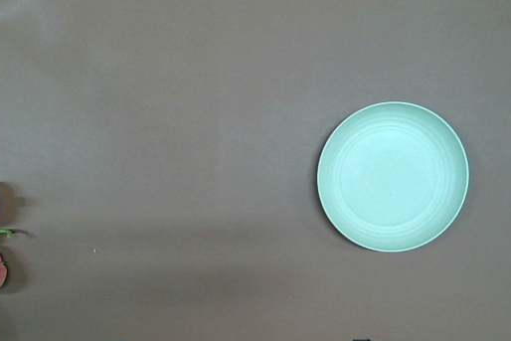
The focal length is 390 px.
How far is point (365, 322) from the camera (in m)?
0.62
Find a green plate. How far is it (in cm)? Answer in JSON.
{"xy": [394, 161], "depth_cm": 59.4}
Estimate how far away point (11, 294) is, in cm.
64.6
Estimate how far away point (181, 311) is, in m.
0.63
